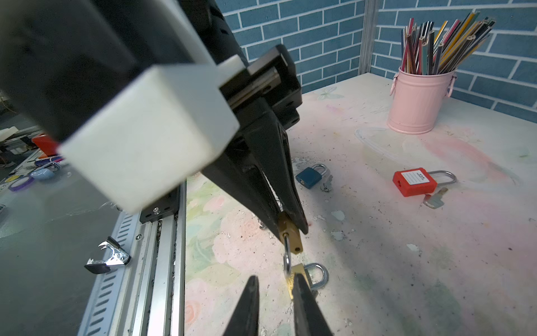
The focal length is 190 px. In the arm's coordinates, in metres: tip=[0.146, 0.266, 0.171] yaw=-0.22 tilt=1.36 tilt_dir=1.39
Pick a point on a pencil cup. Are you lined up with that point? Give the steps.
Pencil cup: pixel (420, 91)
Where the gripper would land if lowered straight down: (271, 284)
Error right in the picture ≈ 0.283 m
Error up in the picture ≈ 0.335 m
Picture right, in the arm's axes = (cos(yaw), sin(yaw)) = (cos(-0.22), sin(-0.22)) = (0.976, -0.218)
Picture up, in the arm's axes = (-sin(yaw), cos(yaw)) = (0.218, 0.976)
Move = error right × picture right + error up × picture up = 0.283 × (0.976, -0.218) + 0.335 × (0.218, 0.976) = (0.349, 0.265) m
New position = tip + move = (0.146, 0.266) + (0.349, 0.265) = (0.495, 0.531) m
Distance to move = √(0.349² + 0.265²) = 0.438 m
Lined up (within 0.02 m)? 0.438 ≥ 0.02, so no
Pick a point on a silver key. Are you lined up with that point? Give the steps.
Silver key: pixel (433, 202)
Where the gripper would land if lowered straight down: (271, 284)
Error right in the picture ≈ 0.231 m
Error up in the picture ≈ 0.159 m
Picture right, in the arm's axes = (cos(yaw), sin(yaw)) = (cos(-0.22), sin(-0.22)) = (0.976, -0.218)
Picture up, in the arm's axes = (-sin(yaw), cos(yaw)) = (0.218, 0.976)
Move = error right × picture right + error up × picture up = 0.231 × (0.976, -0.218) + 0.159 × (0.218, 0.976) = (0.260, 0.105) m
New position = tip + move = (0.146, 0.266) + (0.260, 0.105) = (0.406, 0.371) m
Distance to move = √(0.260² + 0.105²) = 0.280 m
Lined up (within 0.02 m)? 0.280 ≥ 0.02, so no
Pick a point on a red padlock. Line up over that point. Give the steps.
Red padlock: pixel (414, 182)
Where the gripper would land if lowered straight down: (271, 284)
Error right in the picture ≈ 0.211 m
Error up in the picture ≈ 0.183 m
Picture right, in the arm's axes = (cos(yaw), sin(yaw)) = (cos(-0.22), sin(-0.22)) = (0.976, -0.218)
Picture up, in the arm's axes = (-sin(yaw), cos(yaw)) = (0.218, 0.976)
Move = error right × picture right + error up × picture up = 0.211 × (0.976, -0.218) + 0.183 × (0.218, 0.976) = (0.246, 0.133) m
New position = tip + move = (0.146, 0.266) + (0.246, 0.133) = (0.392, 0.399) m
Distance to move = √(0.246² + 0.133²) = 0.280 m
Lined up before moving (within 0.02 m)? 0.280 ≥ 0.02, so no
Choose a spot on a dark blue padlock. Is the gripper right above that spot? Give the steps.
Dark blue padlock: pixel (308, 176)
Where the gripper would land if lowered straight down: (271, 284)
Error right in the picture ≈ 0.051 m
Error up in the picture ≈ 0.236 m
Picture right, in the arm's axes = (cos(yaw), sin(yaw)) = (cos(-0.22), sin(-0.22)) = (0.976, -0.218)
Picture up, in the arm's axes = (-sin(yaw), cos(yaw)) = (0.218, 0.976)
Move = error right × picture right + error up × picture up = 0.051 × (0.976, -0.218) + 0.236 × (0.218, 0.976) = (0.101, 0.219) m
New position = tip + move = (0.146, 0.266) + (0.101, 0.219) = (0.247, 0.485) m
Distance to move = √(0.101² + 0.219²) = 0.241 m
Lined up (within 0.02 m)? 0.241 ≥ 0.02, so no
